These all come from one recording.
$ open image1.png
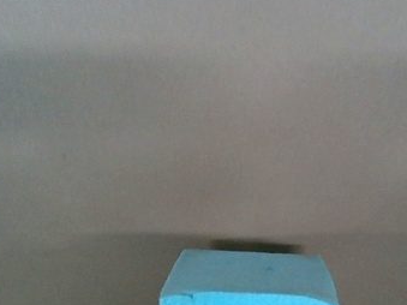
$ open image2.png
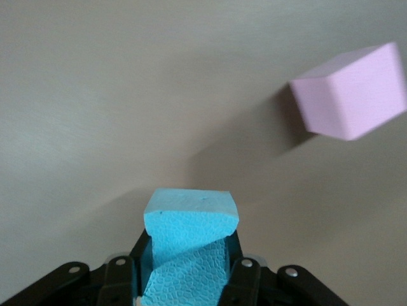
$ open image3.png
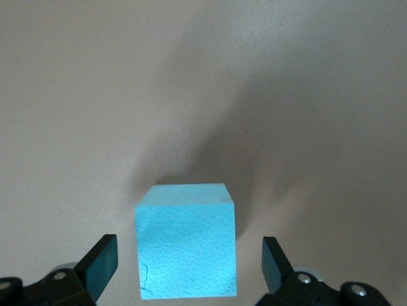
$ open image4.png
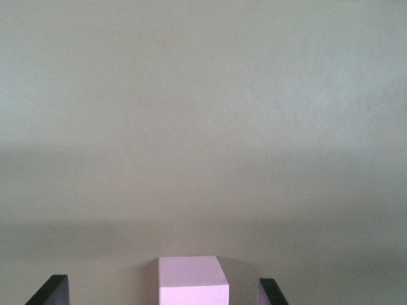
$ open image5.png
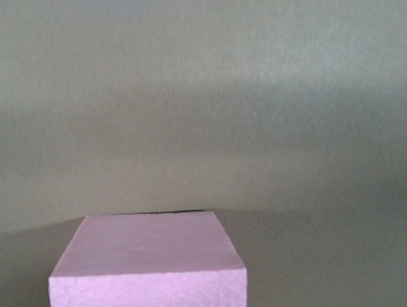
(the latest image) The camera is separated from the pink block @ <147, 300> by 4.2 inches.
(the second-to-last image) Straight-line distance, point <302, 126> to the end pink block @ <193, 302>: 7.6 inches.
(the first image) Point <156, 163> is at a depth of 7.8 inches.
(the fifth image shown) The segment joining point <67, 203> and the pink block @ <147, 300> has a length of 2.7 inches.
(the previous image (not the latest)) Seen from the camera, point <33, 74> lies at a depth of 11.3 inches.
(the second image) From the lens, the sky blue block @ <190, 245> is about 5.7 inches away.
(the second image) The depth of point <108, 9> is 8.4 inches.
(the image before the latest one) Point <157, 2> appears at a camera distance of 11.8 inches.
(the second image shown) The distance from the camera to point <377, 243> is 12.0 inches.
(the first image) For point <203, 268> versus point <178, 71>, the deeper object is point <178, 71>.
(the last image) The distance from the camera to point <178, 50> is 6.3 inches.
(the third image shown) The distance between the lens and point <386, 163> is 7.8 inches.
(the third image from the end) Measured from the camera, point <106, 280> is 5.3 inches away.
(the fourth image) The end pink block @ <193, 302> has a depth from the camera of 9.9 inches.
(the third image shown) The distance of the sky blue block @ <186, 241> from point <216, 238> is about 0.6 inches.
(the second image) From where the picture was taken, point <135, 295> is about 3.7 inches away.
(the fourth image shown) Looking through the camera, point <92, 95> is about 11.6 inches away.
